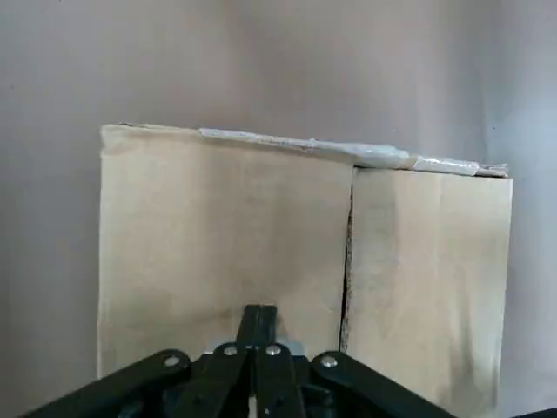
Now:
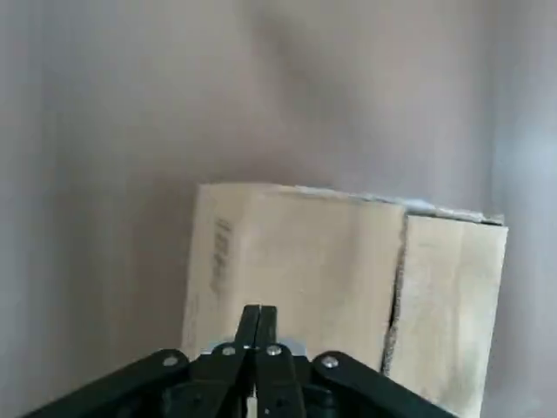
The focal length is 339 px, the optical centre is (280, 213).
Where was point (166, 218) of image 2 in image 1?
[79, 205]
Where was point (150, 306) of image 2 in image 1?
[68, 317]
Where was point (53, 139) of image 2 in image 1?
out of view
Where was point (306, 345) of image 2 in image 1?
hidden
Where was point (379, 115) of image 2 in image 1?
[343, 65]
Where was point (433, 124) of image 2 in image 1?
[410, 75]
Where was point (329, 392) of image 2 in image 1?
on the gripper
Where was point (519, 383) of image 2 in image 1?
[534, 368]
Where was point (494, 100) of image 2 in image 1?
[480, 43]
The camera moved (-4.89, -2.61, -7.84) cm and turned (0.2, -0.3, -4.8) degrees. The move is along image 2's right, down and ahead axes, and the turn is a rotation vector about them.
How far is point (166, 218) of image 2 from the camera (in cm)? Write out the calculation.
Same point in image 1: (79, 205)
Lens distortion: small
Corrected for the turn = (79, 205) rotated by (-0.2, 0.3, 4.8) degrees = (83, 190)
Parallax in x = 83 − 166 = -83 px
Pixels from centre = 83 − 280 = -197 px
Depth = (focal length × move right − pixels from centre × move ahead) ÷ parallax = (339 × (-4.89) − (-197) × (-7.84)) ÷ (-83) = (-1657.71 − 1544.48) ÷ (-83) = -3202.19 ÷ (-83) = 38.6 cm
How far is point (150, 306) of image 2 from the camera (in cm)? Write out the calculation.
Same point in image 1: (68, 317)
Lens distortion: small
Corrected for the turn = (68, 317) rotated by (-0.2, 0.3, 4.8) degrees = (62, 300)
Parallax in x = 62 − 150 = -88 px
Pixels from centre = 62 − 280 = -218 px
Depth = (focal length × move right − pixels from centre × move ahead) ÷ parallax = (339 × (-4.89) − (-218) × (-7.84)) ÷ (-88) = (-1657.71 − 1709.12) ÷ (-88) = -3366.83 ÷ (-88) = 38.3 cm
